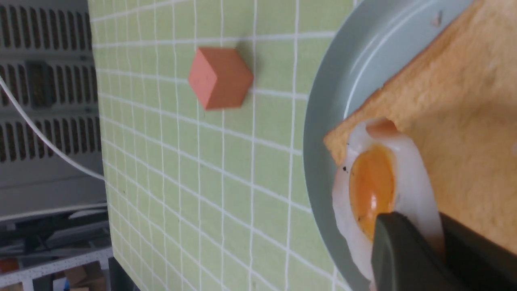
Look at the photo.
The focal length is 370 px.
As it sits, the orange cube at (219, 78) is 3.5cm tall.
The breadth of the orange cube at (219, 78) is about 5.6cm.
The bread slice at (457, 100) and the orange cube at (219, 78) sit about 17.5cm from each other.
